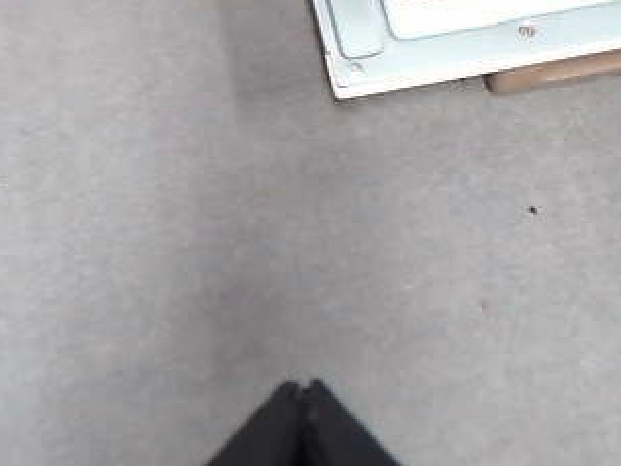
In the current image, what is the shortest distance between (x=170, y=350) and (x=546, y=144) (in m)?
0.188

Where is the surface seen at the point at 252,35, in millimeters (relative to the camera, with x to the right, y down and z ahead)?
(-28, -94, 438)

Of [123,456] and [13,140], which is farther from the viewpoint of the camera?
[13,140]

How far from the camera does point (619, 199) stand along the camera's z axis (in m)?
0.402

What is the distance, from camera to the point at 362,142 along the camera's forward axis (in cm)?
41.5

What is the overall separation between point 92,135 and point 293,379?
0.144m

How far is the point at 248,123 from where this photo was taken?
1.375 ft

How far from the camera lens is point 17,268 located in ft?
1.286

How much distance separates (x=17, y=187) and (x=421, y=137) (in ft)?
0.592

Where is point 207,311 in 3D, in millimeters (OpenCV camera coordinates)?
(-43, 33, 384)

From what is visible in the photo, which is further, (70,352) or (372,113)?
(372,113)

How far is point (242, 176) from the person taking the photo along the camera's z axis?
0.409 meters

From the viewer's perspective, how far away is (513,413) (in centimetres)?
36.6

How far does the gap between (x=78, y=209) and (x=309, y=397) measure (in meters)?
0.299

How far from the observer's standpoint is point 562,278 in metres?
0.388

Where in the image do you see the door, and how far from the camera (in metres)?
(613, 19), 0.386 metres

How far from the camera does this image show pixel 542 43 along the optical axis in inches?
15.04

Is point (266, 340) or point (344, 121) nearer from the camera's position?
point (266, 340)
